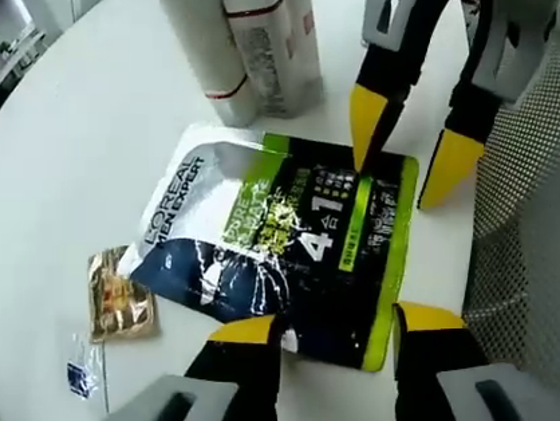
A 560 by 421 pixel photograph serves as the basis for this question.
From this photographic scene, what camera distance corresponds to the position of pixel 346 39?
8.47 inches

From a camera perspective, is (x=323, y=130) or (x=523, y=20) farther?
(x=323, y=130)

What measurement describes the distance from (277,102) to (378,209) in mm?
91

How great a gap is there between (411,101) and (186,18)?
15.3 cm

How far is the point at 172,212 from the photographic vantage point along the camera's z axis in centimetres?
16.9

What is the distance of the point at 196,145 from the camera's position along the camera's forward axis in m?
0.19

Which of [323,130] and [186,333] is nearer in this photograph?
[186,333]

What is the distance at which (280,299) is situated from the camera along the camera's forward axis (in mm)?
134

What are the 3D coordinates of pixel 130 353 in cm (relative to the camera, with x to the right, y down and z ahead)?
(-9.3, 8.7, 13.9)

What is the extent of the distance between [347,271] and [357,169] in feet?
0.18

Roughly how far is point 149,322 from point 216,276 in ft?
0.17

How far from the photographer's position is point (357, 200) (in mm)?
146

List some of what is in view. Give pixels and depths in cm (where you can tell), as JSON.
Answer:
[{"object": "white table", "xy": [68, 165]}, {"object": "small gold sachet", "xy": [119, 296], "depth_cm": 15.4}, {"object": "tiny clear packet", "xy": [82, 373]}]

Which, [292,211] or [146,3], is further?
[146,3]

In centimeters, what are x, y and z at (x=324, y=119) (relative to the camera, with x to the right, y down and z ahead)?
(2.9, -5.9, 17.7)

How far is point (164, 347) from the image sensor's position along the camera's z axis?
5.38 inches

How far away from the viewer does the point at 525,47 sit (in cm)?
6.3

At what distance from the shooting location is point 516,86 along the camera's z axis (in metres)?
0.07
